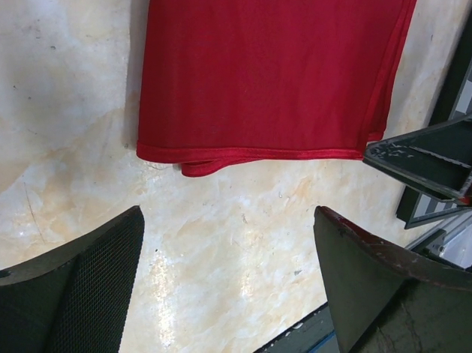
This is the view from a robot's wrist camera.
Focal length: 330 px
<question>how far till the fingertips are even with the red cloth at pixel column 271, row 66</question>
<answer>11.2 cm</answer>
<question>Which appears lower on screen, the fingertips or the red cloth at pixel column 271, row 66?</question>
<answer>the fingertips</answer>
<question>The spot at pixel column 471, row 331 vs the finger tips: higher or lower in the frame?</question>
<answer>lower</answer>
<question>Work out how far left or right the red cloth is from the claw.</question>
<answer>right 2.8 cm</answer>
